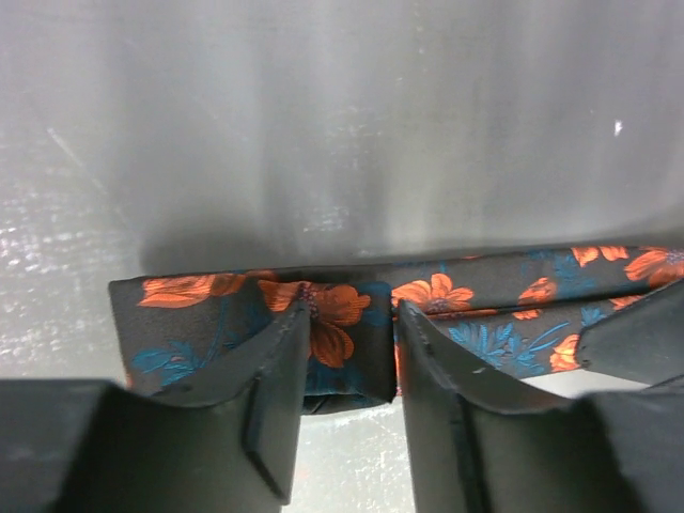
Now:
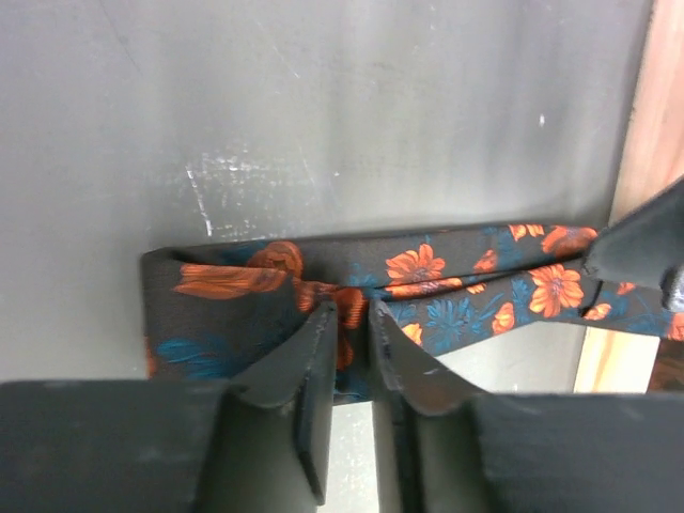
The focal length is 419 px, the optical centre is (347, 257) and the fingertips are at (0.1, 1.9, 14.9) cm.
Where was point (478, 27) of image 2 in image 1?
[496, 34]
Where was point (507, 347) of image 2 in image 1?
[577, 388]
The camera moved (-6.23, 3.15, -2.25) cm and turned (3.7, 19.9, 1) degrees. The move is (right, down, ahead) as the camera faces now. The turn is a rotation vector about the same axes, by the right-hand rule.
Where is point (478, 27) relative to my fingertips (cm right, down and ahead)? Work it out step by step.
Match in image 1: (496, 34)
Lens distortion: small
Without the rotation = (496, 34) rotated by (-3.7, -19.9, -1) degrees = (339, 78)
Shift in x = 339 - 478 = -139 px
Pixels from centre = 339 - 347 = -8 px
Depth = (focal length · move right - pixels from centre · move ahead) / shift = (419 · (-6.23) - (-8) · (-2.25)) / (-139) = (-2610.37 - 18) / (-139) = -2628.37 / (-139) = 18.9 cm
Right of the camera ≈ 6.0 cm
Down from the camera ≈ -10.5 cm
Offset = (right, down, depth) - fingertips = (6.0, -10.5, 18.9) - (0.1, 1.9, 14.9) = (5.9, -12.4, 4.0) cm
Between the fingers? no
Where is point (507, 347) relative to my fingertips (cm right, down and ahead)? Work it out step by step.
Match in image 1: (577, 388)
Lens distortion: small
Without the rotation = (577, 388) rotated by (-3.7, -19.9, -1) degrees = (417, 399)
Shift in x = 417 - 507 = -90 px
Pixels from centre = 417 - 347 = 70 px
Depth = (focal length · move right - pixels from centre · move ahead) / shift = (419 · (-6.23) - 70 · (-2.25)) / (-90) = (-2610.37 - (-157.5)) / (-90) = -2452.87 / (-90) = 27.3 cm
Right of the camera = (x - centre x) · depth / focal length = (507 - 347) · 27.3 / 419 = 10.4 cm
Down from the camera = (y - centre y) · depth / focal length = (347 - 257) · 27.3 / 419 = 5.9 cm
Offset = (right, down, depth) - fingertips = (10.4, 5.9, 27.3) - (0.1, 1.9, 14.9) = (10.3, 4.0, 12.4) cm
Between the fingers? no
